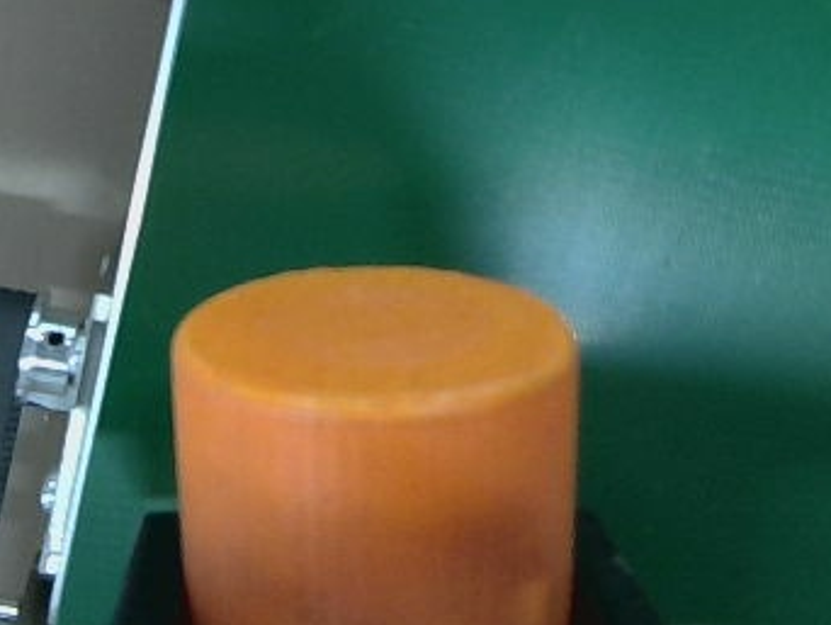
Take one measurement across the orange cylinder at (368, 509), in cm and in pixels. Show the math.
Actual size ≈ 4.5 cm
Endpoints: (181, 509), (572, 509)
Apparent size = 572 - 181 = 391 px
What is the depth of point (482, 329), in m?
0.13
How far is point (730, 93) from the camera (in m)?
0.17
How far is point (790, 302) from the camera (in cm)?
17.1
